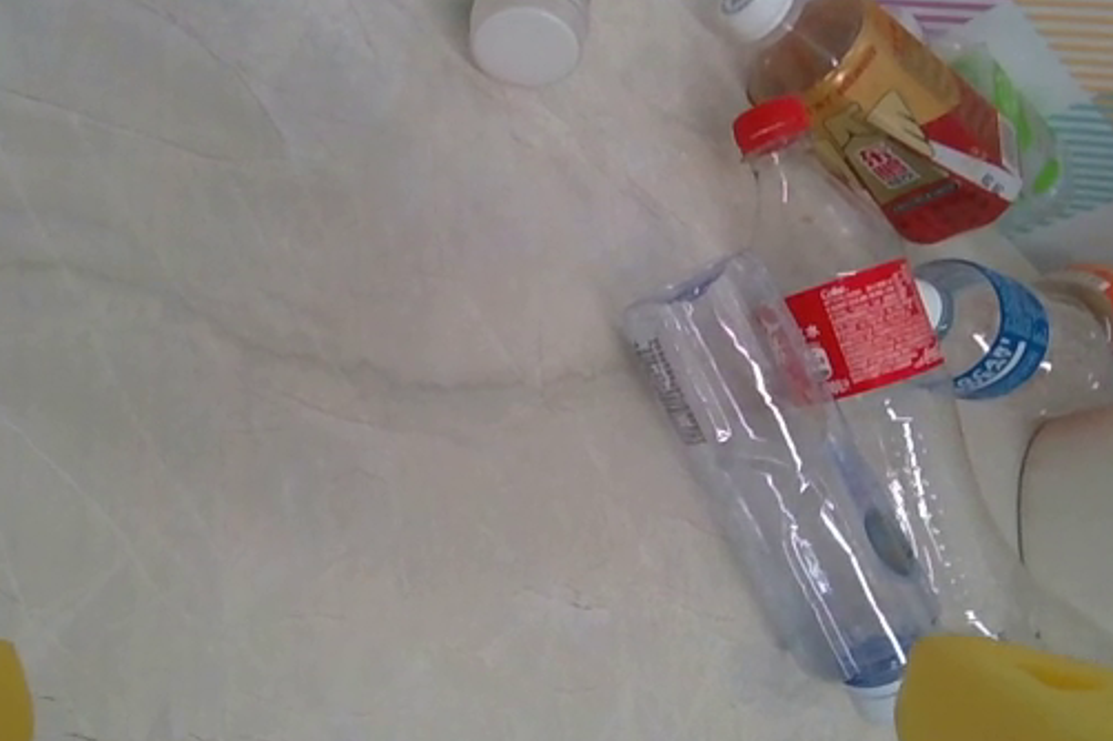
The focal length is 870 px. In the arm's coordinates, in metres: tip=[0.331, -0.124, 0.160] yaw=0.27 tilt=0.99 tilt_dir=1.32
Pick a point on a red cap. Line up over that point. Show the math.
Red cap: at (781, 120)
Going straight down, the gripper lands at: (88, 686)
Gap right in the image ≈ 0.234 m
Gap up in the image ≈ 0.218 m
Image right, in the arm's axes = (cos(yaw), sin(yaw)) = (cos(0.27), sin(0.27)) = (0.964, 0.267)
Image up, in the arm's axes = (-sin(yaw), cos(yaw)) = (-0.267, 0.964)
Move = gap right * image right + gap up * image up = 0.234 * (0.964, 0.267) + 0.218 * (-0.267, 0.964) = (0.167, 0.273) m
Target = tip + move = (0.331, -0.124) + (0.167, 0.273) = (0.498, 0.149) m
Length of the move = sqrt(0.167^2 + 0.273^2) = 0.320 m
Lined up already (within 0.02 m)? 0.320 >= 0.02, so no
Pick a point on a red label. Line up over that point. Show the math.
Red label: at (863, 325)
Going straight down, the gripper lands at: (88, 686)
Gap right in the image ≈ 0.256 m
Gap up in the image ≈ 0.128 m
Image right, in the arm's axes = (cos(yaw), sin(yaw)) = (cos(0.27), sin(0.27)) = (0.964, 0.267)
Image up, in the arm's axes = (-sin(yaw), cos(yaw)) = (-0.267, 0.964)
Move = gap right * image right + gap up * image up = 0.256 * (0.964, 0.267) + 0.128 * (-0.267, 0.964) = (0.213, 0.192) m
Target = tip + move = (0.331, -0.124) + (0.213, 0.192) = (0.544, 0.068) m
Length of the move = sqrt(0.213^2 + 0.192^2) = 0.287 m
Lined up already (within 0.02 m)? 0.287 >= 0.02, so no
